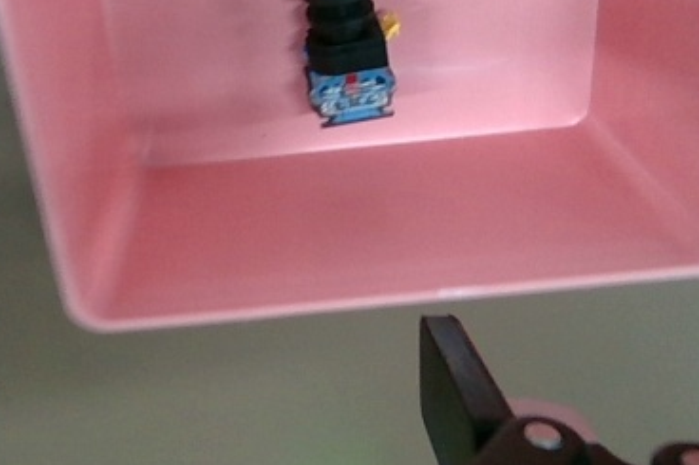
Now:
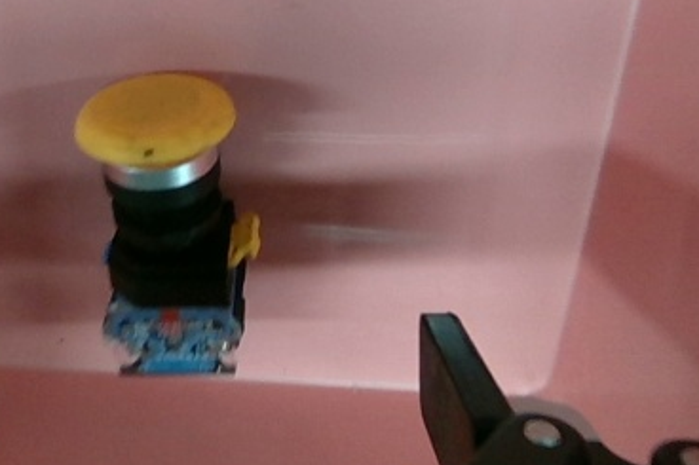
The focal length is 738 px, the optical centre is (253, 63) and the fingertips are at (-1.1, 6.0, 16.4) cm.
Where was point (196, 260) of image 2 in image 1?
[366, 38]
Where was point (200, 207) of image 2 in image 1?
[364, 4]
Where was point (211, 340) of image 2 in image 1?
[378, 93]
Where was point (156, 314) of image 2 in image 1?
[343, 79]
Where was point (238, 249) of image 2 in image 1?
[388, 30]
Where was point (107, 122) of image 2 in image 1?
out of view
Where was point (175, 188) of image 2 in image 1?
out of view
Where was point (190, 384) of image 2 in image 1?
[361, 141]
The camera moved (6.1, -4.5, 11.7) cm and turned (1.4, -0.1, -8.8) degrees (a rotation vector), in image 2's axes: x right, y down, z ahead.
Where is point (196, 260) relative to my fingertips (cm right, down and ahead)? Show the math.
In image 1: (366, 38)
Lens distortion: small
With the camera's turn undone = (366, 38) rotated by (-1.4, 0.1, 8.8) degrees = (368, 74)
Parallax in y = 74 - 260 = -186 px
Pixels from centre = 74 - 63 = 11 px
Depth = (focal length * move down - pixels from centre * move ahead) / parallax = (738 * (-4.5) - 11 * 11.7) / (-186) = (-3321 - 128.7) / (-186) = -3449.7 / (-186) = 18.5 cm
Right of the camera = (x - centre x) * depth / focal length = (196 - 253) * 18.5 / 738 = -1.4 cm
Down from the camera = (y - centre y) * depth / focal length = (260 - 63) * 18.5 / 738 = 4.9 cm
Offset = (right, down, depth) - fingertips = (-1.4, 4.9, 18.5) - (-1.1, 6.0, 16.4) = (-0.3, -1.1, 2.1) cm
Would closing now pinch that exact spot? no
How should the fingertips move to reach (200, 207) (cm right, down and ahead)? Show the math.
In image 1: (364, 4)
Lens distortion: small
With the camera's turn undone = (364, 4) rotated by (-1.4, 0.1, 8.8) degrees = (371, 40)
Parallax in x = 371 - 200 = 171 px
Pixels from centre = 371 - 253 = 118 px
Depth = (focal length * move right - pixels from centre * move ahead) / parallax = (738 * 6.1 - 118 * 11.7) / 171 = (4501.8 - 1380.6) / 171 = 3121.2 / 171 = 18.3 cm
Right of the camera = (x - centre x) * depth / focal length = (200 - 253) * 18.3 / 738 = -1.3 cm
Down from the camera = (y - centre y) * depth / focal length = (207 - 63) * 18.3 / 738 = 3.6 cm
Offset = (right, down, depth) - fingertips = (-1.3, 3.6, 18.3) - (-1.1, 6.0, 16.4) = (-0.2, -2.4, 1.9) cm
Would closing now pinch that exact spot? no
